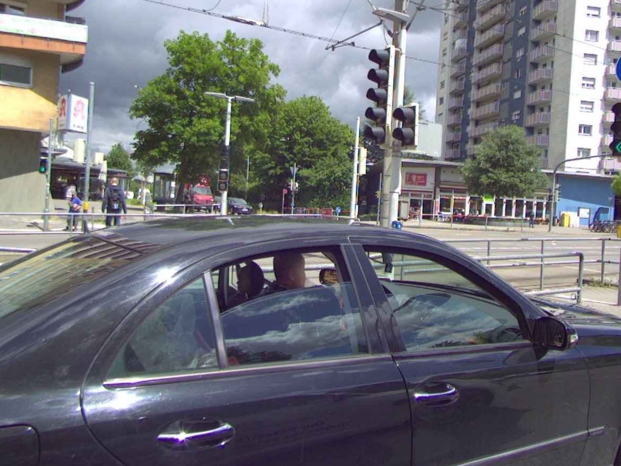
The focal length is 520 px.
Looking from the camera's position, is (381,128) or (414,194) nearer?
(381,128)

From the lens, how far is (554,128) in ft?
215

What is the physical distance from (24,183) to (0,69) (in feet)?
26.5

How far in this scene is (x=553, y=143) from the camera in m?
65.5

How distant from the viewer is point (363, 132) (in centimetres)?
760

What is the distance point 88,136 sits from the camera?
1392 cm

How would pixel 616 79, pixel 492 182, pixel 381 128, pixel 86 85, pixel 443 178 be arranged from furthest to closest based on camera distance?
pixel 443 178
pixel 492 182
pixel 86 85
pixel 616 79
pixel 381 128

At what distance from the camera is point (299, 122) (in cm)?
6252

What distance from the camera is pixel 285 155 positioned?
203ft

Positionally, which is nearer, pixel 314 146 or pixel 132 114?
pixel 132 114

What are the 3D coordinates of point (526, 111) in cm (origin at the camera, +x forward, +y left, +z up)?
(7033, -2906, 1570)

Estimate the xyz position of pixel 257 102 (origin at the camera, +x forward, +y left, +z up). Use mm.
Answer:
(32187, 3261, 7825)

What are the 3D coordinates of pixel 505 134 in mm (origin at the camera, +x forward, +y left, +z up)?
(48597, -18056, 8793)

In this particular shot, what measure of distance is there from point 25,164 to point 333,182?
39204mm

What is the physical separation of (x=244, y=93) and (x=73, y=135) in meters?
20.2

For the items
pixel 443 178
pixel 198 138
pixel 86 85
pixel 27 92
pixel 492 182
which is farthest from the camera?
pixel 443 178

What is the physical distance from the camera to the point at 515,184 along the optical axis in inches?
1896

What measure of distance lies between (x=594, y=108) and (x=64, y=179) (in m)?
61.8

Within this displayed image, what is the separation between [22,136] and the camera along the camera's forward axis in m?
23.5

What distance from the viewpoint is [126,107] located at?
29441mm

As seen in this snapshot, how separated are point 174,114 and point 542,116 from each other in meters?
53.9

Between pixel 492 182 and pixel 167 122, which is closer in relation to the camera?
pixel 167 122

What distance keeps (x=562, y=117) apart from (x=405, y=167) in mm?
21506
